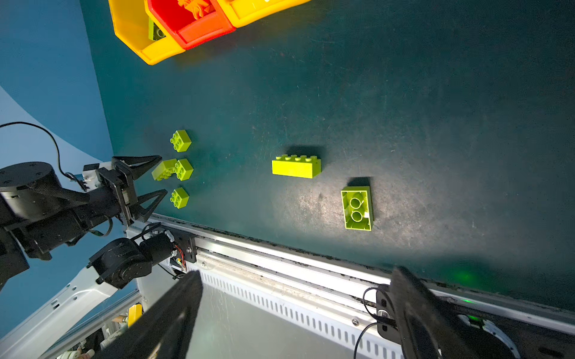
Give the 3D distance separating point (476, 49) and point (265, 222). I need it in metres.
About 0.339 metres

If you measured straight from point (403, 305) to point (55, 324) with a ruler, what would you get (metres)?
About 0.554 metres

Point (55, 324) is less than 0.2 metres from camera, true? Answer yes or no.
No

